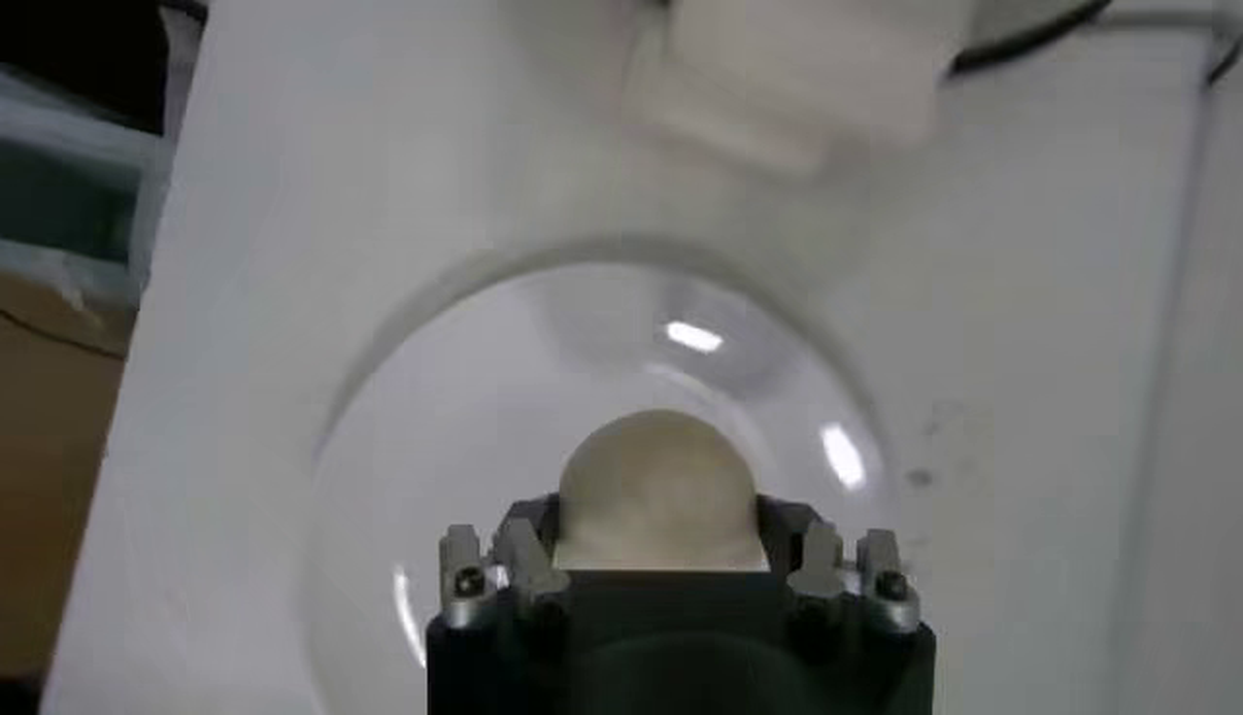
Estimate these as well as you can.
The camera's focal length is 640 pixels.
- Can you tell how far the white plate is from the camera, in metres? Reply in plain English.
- The distance between the camera and the white plate comes out to 0.339 metres.
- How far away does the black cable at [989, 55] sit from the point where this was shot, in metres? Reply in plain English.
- The depth of the black cable at [989, 55] is 0.383 metres.
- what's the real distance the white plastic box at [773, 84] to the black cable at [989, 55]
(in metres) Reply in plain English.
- A string stretched from the white plastic box at [773, 84] to the black cable at [989, 55] would measure 0.300 metres.
